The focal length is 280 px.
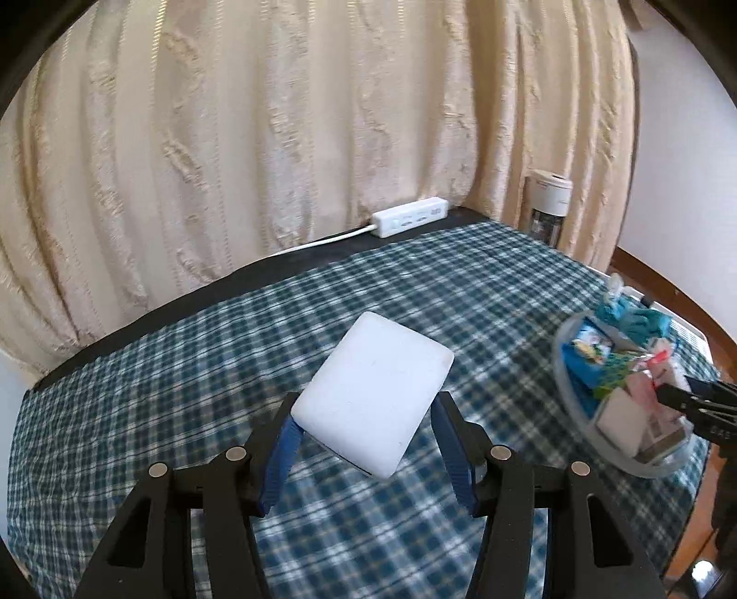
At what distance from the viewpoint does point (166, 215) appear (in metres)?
0.327

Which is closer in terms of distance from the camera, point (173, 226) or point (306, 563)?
point (306, 563)

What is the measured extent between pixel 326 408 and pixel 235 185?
405 millimetres

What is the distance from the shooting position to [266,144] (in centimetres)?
33.9

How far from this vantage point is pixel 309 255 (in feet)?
1.577

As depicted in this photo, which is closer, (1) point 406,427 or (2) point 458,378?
(1) point 406,427

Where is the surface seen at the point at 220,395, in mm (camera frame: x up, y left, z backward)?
(-77, 162, -269)

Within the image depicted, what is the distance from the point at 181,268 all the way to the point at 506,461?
50.4 cm

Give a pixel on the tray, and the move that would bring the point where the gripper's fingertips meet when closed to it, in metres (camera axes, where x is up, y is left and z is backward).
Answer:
(564,383), offset (-0.019, -0.177, -0.080)

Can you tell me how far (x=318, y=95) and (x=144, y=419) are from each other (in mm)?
510

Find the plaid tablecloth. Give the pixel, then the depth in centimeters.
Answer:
(184,369), 30.0 centimeters

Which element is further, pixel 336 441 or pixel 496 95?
pixel 496 95

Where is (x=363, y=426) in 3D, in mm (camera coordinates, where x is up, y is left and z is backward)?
(-36, 3, -95)

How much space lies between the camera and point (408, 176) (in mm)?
513

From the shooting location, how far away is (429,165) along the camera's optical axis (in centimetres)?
50.8

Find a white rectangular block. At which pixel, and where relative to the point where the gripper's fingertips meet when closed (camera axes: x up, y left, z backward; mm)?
(373, 392), offset (9, -1, 27)

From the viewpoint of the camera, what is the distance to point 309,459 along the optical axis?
0.216 m

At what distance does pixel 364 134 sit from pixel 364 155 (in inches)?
1.57

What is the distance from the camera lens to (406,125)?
43.4 cm

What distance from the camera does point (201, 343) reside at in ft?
1.094
